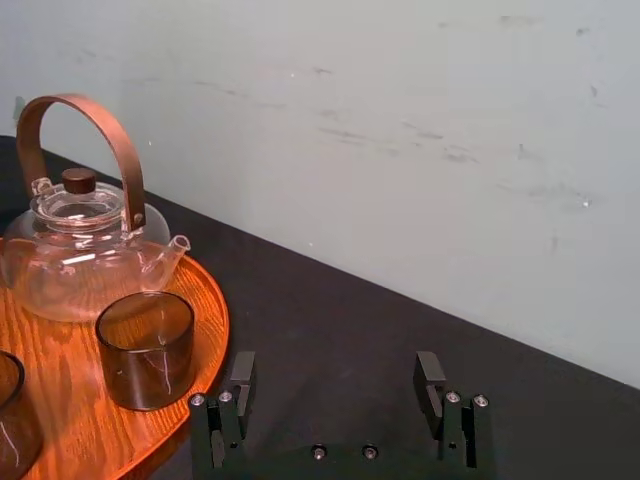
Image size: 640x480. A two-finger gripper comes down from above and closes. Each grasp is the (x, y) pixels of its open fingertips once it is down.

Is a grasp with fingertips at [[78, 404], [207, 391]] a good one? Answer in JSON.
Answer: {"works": false, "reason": "slips"}

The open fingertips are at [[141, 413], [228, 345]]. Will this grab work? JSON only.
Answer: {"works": false, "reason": "slips"}

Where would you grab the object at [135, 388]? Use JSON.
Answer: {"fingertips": [[81, 358], [208, 335]]}

